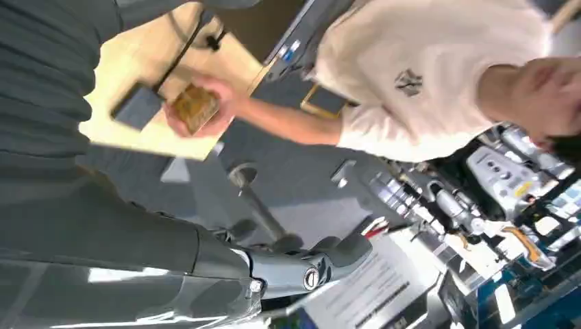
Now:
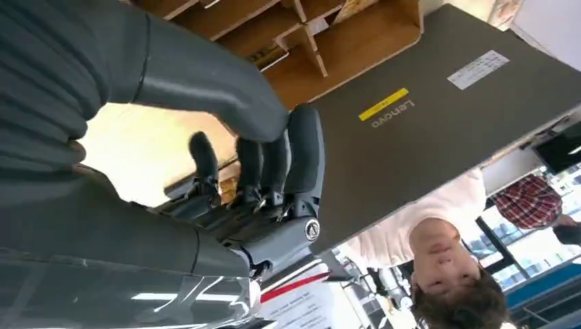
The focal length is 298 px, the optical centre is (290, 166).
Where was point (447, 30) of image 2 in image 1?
out of view
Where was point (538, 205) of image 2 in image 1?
out of view
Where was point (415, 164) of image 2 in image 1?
out of view
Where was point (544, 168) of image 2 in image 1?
out of view
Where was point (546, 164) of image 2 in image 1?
out of view
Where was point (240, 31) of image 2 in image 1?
out of view
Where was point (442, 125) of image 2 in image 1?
out of view
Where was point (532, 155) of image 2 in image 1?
out of view
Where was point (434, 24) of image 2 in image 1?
out of view
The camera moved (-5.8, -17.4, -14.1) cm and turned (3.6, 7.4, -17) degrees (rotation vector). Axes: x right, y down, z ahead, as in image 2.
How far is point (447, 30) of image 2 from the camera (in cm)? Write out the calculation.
Match in image 1: out of view, so can't triangulate
Estimated depth ≈ 43.5 cm
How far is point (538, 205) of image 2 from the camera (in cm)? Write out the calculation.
Match in image 1: out of view, so can't triangulate
Estimated depth ≈ 248.6 cm
